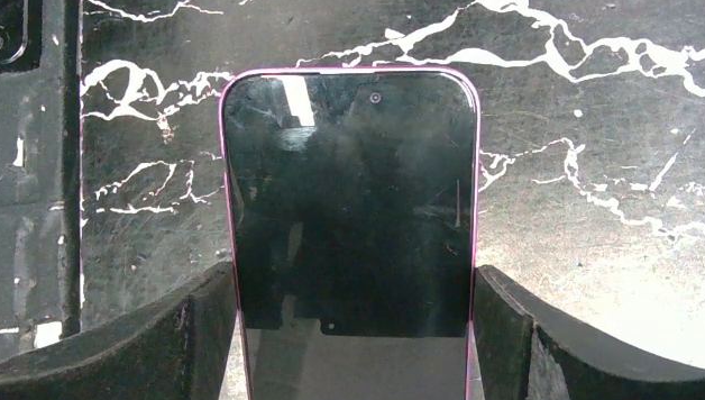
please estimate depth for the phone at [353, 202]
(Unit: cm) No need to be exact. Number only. 14
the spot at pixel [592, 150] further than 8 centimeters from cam Yep
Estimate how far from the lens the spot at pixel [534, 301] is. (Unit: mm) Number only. 107
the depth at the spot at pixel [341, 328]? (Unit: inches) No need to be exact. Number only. 6
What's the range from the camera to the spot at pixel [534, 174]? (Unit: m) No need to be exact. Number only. 0.19
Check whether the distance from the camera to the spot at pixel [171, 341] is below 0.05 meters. Nope
